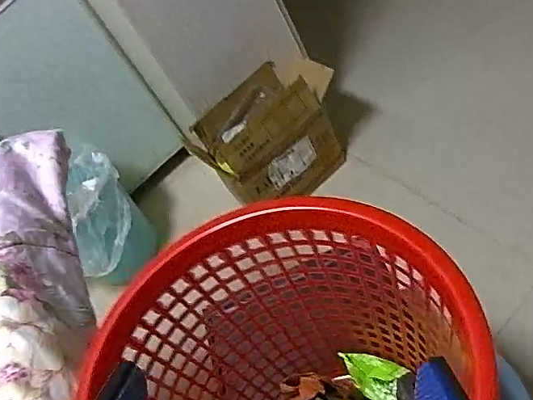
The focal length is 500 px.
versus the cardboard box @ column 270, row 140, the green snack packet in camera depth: closer
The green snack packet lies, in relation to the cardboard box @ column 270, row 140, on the right side of it in the image.
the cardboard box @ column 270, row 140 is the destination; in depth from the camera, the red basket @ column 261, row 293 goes farther
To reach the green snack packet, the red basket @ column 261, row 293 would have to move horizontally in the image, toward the right.
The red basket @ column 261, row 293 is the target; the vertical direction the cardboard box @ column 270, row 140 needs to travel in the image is down.
